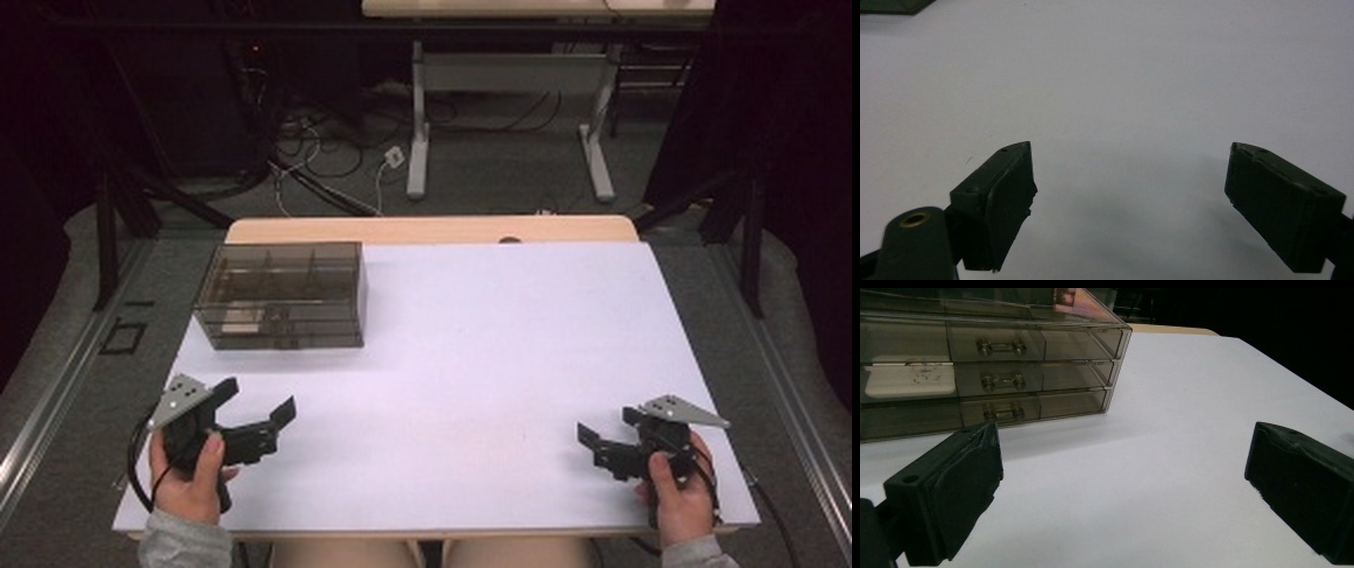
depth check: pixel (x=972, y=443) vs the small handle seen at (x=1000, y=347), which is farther The small handle seen at (x=1000, y=347) sits farther back.
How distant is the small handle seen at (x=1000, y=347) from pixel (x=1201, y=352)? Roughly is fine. About 44 cm apart.
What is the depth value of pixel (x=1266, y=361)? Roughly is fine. 58 cm or so.
